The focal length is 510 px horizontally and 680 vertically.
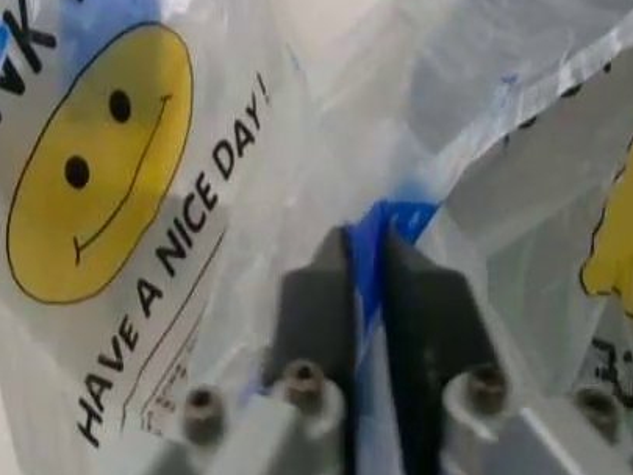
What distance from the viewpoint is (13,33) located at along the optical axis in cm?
25.8

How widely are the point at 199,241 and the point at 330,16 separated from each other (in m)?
0.278

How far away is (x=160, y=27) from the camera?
0.330 metres

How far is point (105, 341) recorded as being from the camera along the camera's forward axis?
0.338 m

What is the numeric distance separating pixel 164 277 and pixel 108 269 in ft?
0.151

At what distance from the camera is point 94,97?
297mm

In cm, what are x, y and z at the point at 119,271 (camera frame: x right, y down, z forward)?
(-13.1, 1.7, 33.7)

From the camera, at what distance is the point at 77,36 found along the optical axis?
0.286m

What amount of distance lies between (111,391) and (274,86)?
0.217m

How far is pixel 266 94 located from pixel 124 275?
0.513 feet

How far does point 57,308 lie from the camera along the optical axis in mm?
310

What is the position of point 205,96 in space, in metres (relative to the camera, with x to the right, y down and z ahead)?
(-0.080, -0.076, 0.366)

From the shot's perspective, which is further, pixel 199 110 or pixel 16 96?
pixel 199 110

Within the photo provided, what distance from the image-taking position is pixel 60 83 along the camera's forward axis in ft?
0.917

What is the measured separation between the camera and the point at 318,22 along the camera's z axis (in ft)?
1.782

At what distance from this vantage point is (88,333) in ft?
1.077

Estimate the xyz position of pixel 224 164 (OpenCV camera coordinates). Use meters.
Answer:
(-0.071, -0.041, 0.389)

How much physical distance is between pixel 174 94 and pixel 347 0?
1.008 ft

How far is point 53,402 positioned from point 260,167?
0.629 ft
